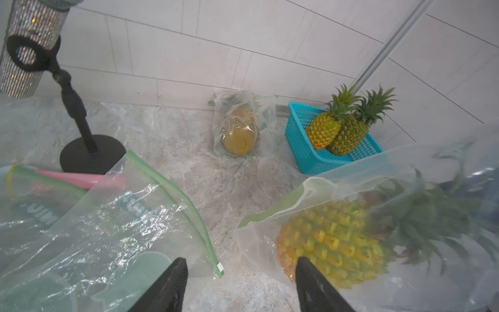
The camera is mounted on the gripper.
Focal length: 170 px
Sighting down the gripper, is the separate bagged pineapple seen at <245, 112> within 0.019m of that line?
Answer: yes
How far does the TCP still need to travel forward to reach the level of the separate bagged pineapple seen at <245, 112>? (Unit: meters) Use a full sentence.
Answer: The approach depth from the fingertips to the separate bagged pineapple seen at <245, 112> is about 0.394m.
